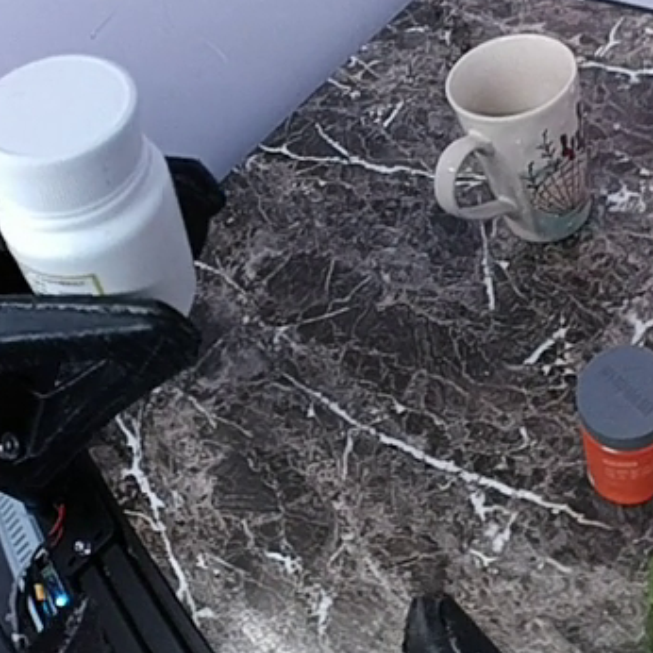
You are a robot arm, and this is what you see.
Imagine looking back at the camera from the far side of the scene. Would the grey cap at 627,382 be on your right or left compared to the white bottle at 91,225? left
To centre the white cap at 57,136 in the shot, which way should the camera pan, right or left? left
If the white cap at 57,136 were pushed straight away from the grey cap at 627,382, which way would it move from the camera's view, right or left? left
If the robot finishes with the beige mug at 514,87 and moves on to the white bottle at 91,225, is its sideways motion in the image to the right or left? left
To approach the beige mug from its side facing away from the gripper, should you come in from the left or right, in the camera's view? right
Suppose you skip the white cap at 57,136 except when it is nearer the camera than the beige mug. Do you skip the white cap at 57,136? no
